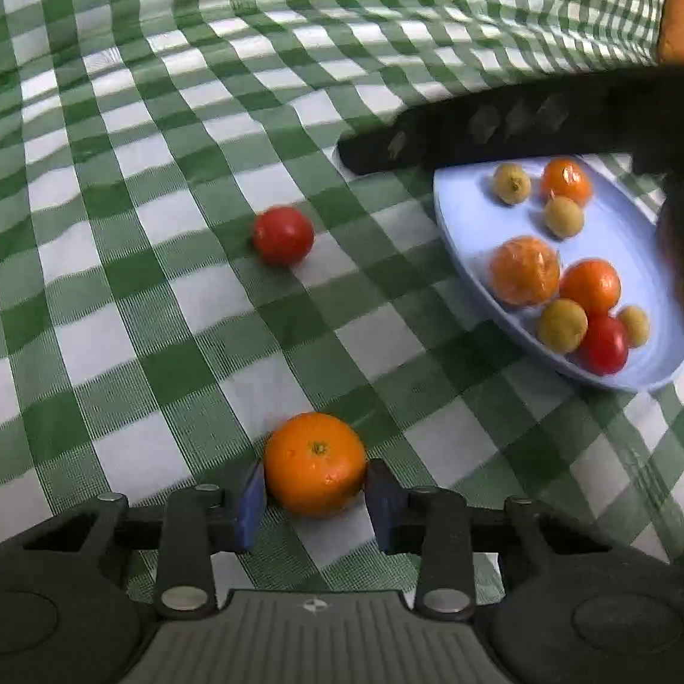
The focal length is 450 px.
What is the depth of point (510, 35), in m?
0.40
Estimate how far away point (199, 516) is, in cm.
8.6
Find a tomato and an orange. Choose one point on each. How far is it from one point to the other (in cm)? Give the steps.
Tomato: pixel (283, 234), depth ≈ 21.1 cm
Orange: pixel (316, 463), depth ≈ 13.8 cm
Difference in the image plane ≈ 9.5 cm
Depth difference = 21.1 - 13.8 = 7.3 cm
Distance = √(difference in the image plane² + depth difference²) = √(9.5² + 7.3²) = 12.0 cm
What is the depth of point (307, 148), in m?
0.27
